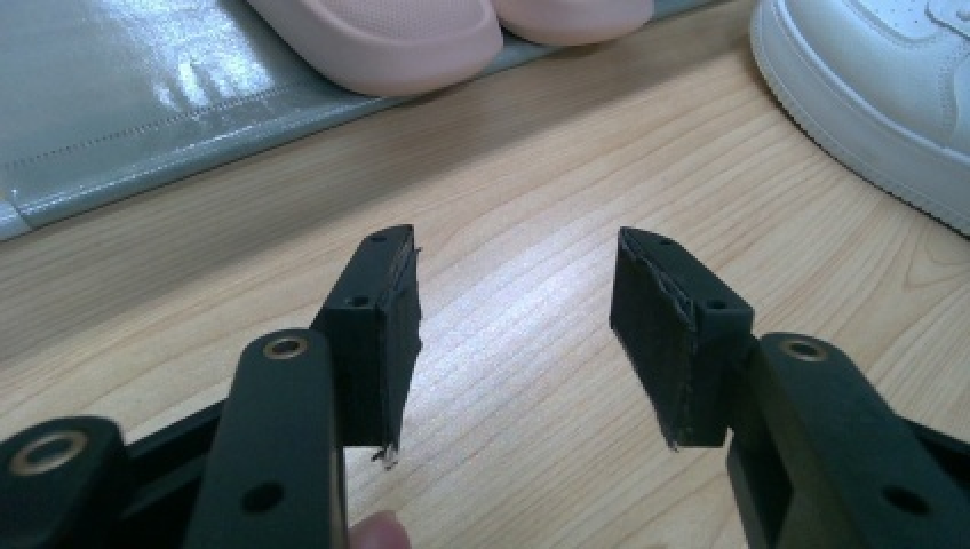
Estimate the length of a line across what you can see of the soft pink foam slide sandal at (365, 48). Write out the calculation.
True span ≈ 8.9 cm
Edge pixels: (291, 48), (499, 48)
Apparent span = 499 - 291 = 208 px
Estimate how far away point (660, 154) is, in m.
0.246
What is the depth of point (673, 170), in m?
0.241
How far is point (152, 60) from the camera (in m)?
0.210
